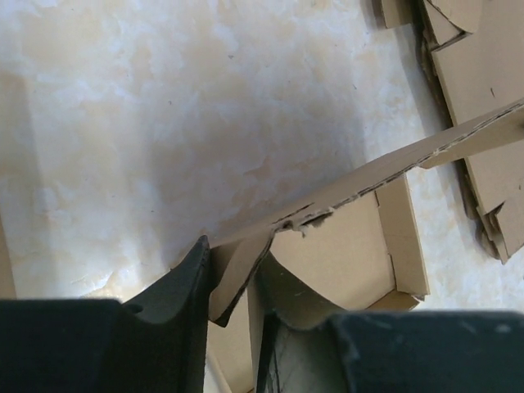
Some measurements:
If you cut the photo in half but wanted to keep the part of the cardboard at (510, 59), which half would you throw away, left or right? Left.
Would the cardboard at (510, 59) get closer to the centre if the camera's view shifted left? No.
